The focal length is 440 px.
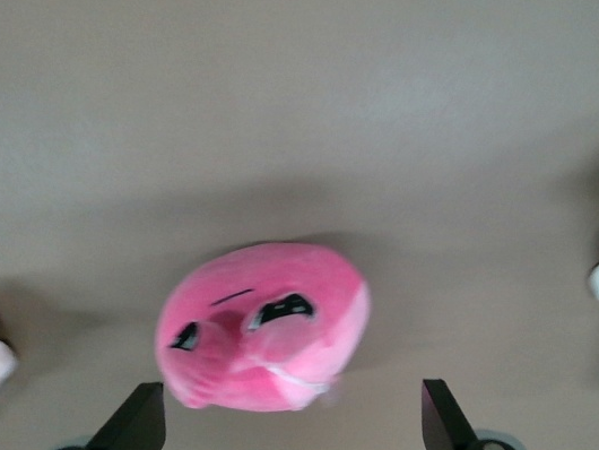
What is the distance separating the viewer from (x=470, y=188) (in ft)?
1.379

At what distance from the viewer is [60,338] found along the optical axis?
1.652 feet

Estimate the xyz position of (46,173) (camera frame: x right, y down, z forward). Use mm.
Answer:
(-264, -54, 469)

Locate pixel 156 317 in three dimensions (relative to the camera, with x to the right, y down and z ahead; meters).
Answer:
(-0.156, 0.101, 0.485)

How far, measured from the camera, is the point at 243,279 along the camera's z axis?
344 mm

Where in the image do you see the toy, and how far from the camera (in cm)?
[265, 325], 27.9 cm

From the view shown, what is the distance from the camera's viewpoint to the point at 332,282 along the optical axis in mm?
358

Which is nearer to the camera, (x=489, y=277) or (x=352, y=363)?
(x=489, y=277)

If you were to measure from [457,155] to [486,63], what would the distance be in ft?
0.287

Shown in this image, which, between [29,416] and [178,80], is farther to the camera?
[29,416]

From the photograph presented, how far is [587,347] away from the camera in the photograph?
0.435 meters

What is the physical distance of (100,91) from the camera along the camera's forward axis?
0.446 metres

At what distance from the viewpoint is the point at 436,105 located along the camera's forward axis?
16.14 inches

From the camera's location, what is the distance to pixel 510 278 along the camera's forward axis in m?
0.432

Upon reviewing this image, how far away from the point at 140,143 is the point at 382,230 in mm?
260

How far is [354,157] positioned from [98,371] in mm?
374

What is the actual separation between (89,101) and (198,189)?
13.9 centimetres

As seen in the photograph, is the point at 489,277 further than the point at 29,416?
No
